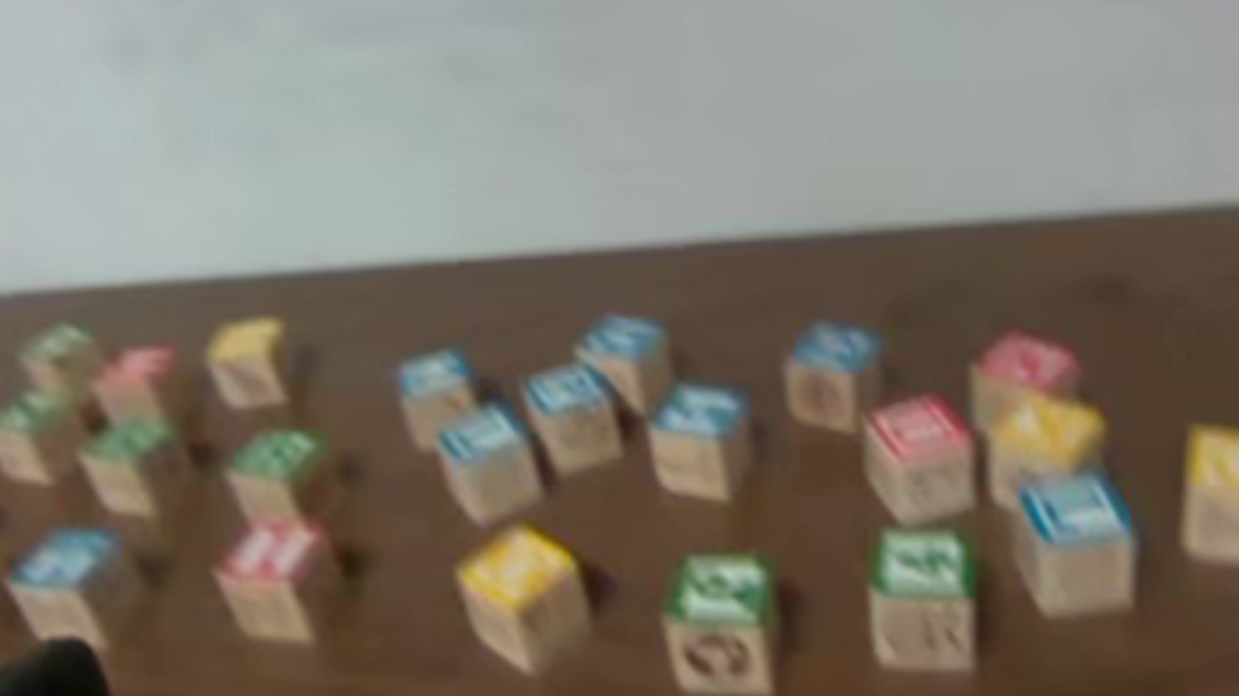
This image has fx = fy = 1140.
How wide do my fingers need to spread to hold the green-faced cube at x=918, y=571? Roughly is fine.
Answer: 0.03 m
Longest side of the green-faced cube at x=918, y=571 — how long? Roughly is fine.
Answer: 0.04 m
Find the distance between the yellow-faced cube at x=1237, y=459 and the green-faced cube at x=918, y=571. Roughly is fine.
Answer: 0.12 m
